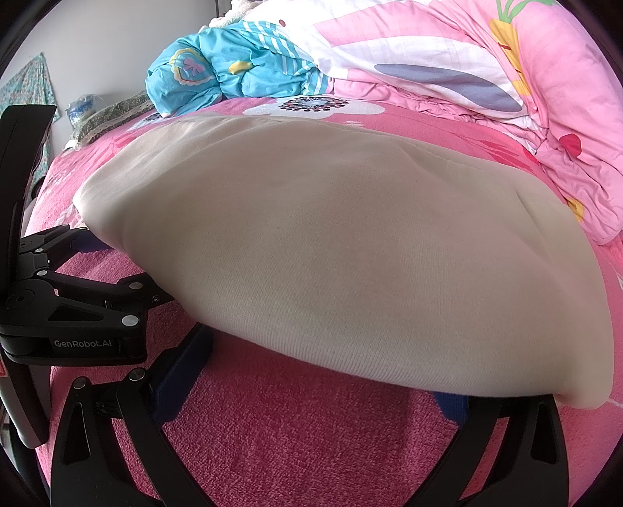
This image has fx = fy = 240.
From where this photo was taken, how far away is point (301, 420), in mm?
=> 101
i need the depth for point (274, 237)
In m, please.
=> 0.083
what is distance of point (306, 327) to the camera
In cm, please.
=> 6.7
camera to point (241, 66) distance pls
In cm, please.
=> 41.6
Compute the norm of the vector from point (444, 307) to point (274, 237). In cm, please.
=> 6.1
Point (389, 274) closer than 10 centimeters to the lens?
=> yes
